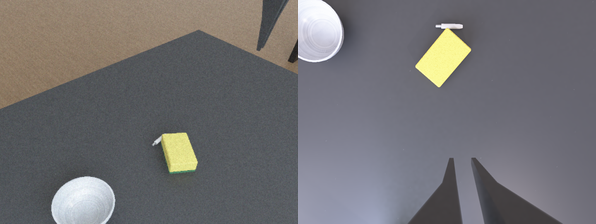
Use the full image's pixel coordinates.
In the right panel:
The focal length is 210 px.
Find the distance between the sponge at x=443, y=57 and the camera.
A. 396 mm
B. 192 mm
A

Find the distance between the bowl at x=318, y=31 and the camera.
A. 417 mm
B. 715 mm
A

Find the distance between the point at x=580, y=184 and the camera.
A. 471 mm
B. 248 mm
A

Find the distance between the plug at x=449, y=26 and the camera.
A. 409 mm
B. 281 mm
A

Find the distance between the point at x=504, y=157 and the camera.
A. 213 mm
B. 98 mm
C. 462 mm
C

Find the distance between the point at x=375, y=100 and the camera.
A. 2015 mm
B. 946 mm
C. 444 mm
C

